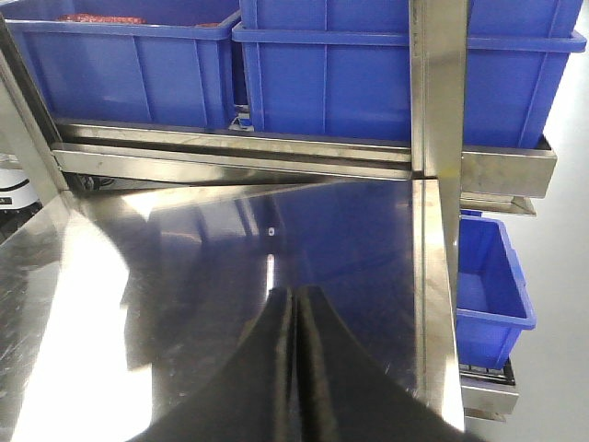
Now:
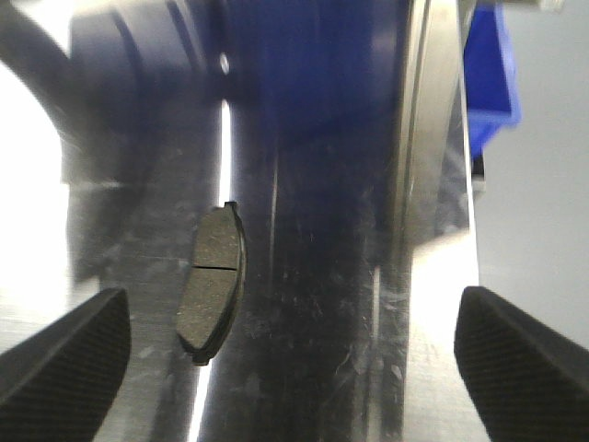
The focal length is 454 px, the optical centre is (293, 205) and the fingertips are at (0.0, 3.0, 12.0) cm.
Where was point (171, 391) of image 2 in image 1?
out of view
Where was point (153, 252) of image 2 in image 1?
[205, 350]
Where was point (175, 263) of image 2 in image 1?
[223, 358]
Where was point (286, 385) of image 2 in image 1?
out of view
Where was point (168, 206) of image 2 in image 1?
[219, 320]
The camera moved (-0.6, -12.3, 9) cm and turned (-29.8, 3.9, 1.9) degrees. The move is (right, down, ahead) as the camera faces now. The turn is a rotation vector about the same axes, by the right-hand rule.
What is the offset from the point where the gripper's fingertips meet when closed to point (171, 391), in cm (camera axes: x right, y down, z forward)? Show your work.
In image 1: out of view, so can't triangulate
Depth by eye ≈ 29.1 cm
Right of the camera ≈ -7.7 cm
Down from the camera ≈ 11.8 cm
Offset = (right, down, depth) - fingertips = (-7.7, 11.8, 29.1) - (0.0, 3.0, 12.0) = (-7.7, 8.8, 17.1) cm
Between the fingers? no
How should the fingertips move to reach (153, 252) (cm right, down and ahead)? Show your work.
In image 1: (205, 350)
Lens distortion: small
With the camera's turn undone = (205, 350) rotated by (29.8, -3.9, -1.9) degrees = (176, 111)
Parallax in y = 111 - 252 = -141 px
Pixels from centre = 111 - 205 = -94 px
Depth = (focal length · move down - pixels from centre · move ahead) / parallax = (454 · (-12.3) - (-94) · 9) / (-141) = (-5584.2 - (-846)) / (-141) = -4738.2 / (-141) = 33.6 cm
Right of the camera = (x - centre x) · depth / focal length = (153 - 293) · 33.6 / 454 = -10.4 cm
Down from the camera = (y - centre y) · depth / focal length = (252 - 205) · 33.6 / 454 = 3.5 cm
Offset = (right, down, depth) - fingertips = (-10.4, 3.5, 33.6) - (0.0, 3.0, 12.0) = (-10.4, 0.5, 21.6) cm
Between the fingers? no
